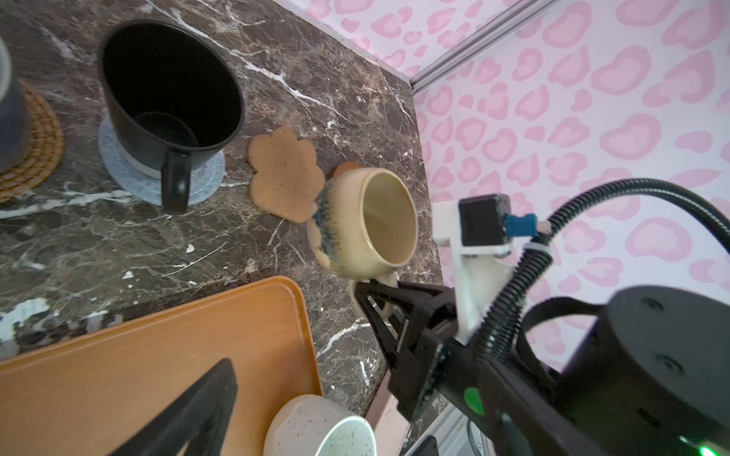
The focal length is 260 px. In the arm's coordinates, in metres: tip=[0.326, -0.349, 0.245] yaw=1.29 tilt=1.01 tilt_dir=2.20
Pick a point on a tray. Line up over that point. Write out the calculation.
Tray: at (82, 391)
Where the gripper would land: (189, 332)
Gap right in the image ≈ -0.067 m
Gap up in the image ≈ -0.036 m
Image right, in the arm's axes = (cos(yaw), sin(yaw)) = (cos(1.29), sin(1.29)) = (0.277, 0.961)
Image up, in the arm's axes = (-sin(yaw), cos(yaw)) = (-0.961, 0.277)
Move = gap right × image right + gap up × image up = -0.067 × (0.277, 0.961) + (-0.036) × (-0.961, 0.277) = (0.016, -0.074) m
New position = tip + move = (0.326, -0.349) + (0.016, -0.074) = (0.342, -0.423) m
Distance to move = √(0.016² + (-0.074)²) = 0.076 m
Lined up to begin with (within 0.02 m)? 0.076 ≥ 0.02, so no
